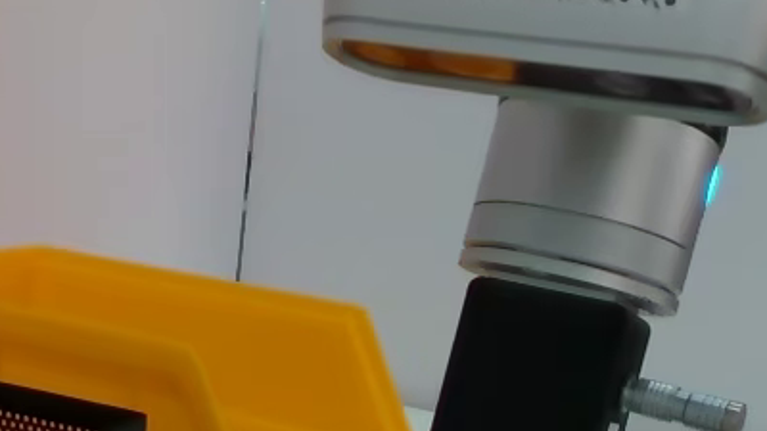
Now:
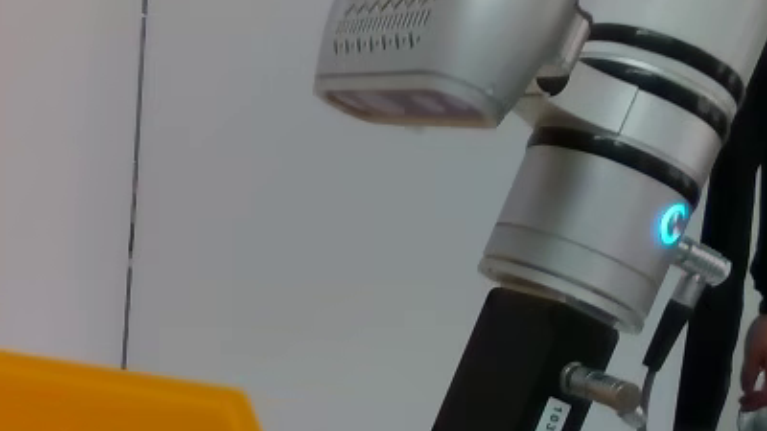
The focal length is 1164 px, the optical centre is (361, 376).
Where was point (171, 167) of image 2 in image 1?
[293, 92]
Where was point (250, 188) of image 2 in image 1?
[370, 115]
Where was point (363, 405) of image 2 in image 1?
hidden
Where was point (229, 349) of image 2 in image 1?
[342, 275]
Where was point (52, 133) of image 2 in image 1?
[181, 54]
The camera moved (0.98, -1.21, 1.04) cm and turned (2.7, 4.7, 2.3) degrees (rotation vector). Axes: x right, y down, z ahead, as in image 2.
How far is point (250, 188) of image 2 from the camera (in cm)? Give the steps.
In image 1: (370, 115)
Lens distortion: small
Without the rotation = (370, 115) rotated by (-2.7, -4.7, -2.3) degrees = (265, 173)
Parallax in x = 265 - 250 = 15 px
Pixels from centre = 265 - 361 = -96 px
Depth = (focal length * move right - pixels from centre * move ahead) / parallax = (1164 * 0.98 - (-96) * 1.04) / 15 = (1140.72 - (-99.84)) / 15 = 1240.56 / 15 = 82.7 cm
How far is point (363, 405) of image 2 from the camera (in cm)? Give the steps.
In image 1: hidden, so can't triangulate
Estimated depth ≈ 83.8 cm
